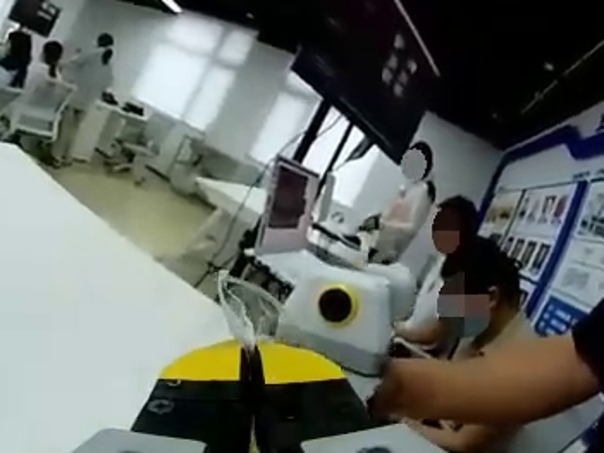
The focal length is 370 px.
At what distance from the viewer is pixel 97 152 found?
163.22 inches

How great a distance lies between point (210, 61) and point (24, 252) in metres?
4.982

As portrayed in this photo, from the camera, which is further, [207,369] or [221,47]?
[221,47]

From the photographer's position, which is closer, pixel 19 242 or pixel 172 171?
pixel 19 242

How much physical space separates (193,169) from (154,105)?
1.219 meters

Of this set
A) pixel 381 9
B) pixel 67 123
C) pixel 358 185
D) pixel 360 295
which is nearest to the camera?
pixel 360 295

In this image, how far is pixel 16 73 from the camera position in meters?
1.558

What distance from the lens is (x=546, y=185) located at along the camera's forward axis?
8.378ft

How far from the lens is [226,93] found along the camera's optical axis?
475.3 cm

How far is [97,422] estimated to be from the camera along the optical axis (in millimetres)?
311

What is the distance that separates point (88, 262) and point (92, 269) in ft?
0.067

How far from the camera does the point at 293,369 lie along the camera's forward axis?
0.307 ft

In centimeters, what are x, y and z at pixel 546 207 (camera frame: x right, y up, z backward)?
(194.3, 6.4, -241.6)

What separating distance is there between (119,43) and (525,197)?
19.717ft

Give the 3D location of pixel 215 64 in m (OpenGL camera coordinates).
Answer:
(-1.207, 2.306, -4.754)

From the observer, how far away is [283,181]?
0.896 metres

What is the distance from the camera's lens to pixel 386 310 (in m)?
0.224

